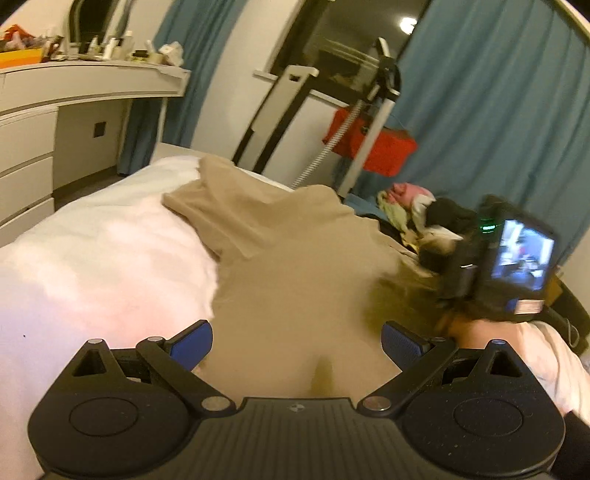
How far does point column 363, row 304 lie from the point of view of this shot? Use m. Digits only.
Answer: 0.286
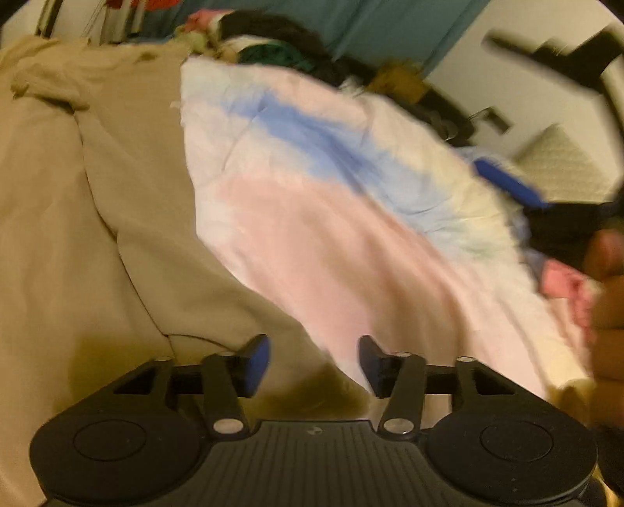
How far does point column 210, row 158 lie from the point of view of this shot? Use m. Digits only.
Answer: 0.269
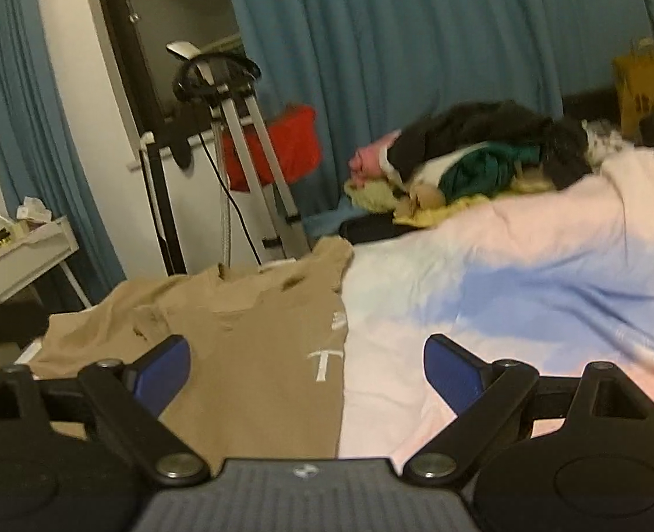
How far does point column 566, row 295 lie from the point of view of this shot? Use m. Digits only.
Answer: 0.373
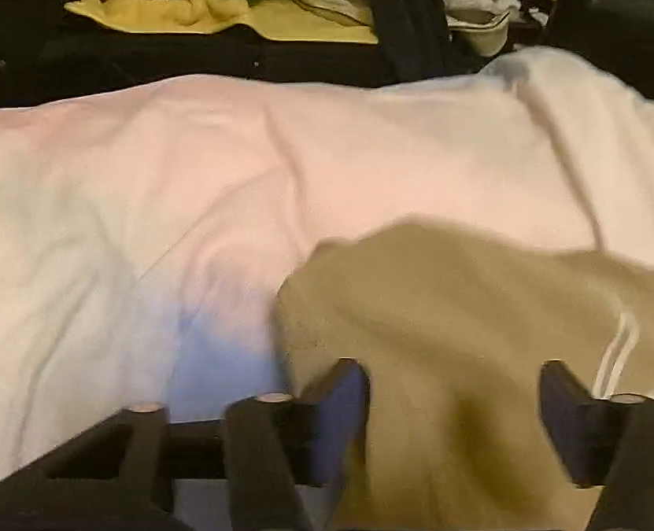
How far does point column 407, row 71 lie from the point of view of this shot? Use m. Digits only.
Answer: 0.808
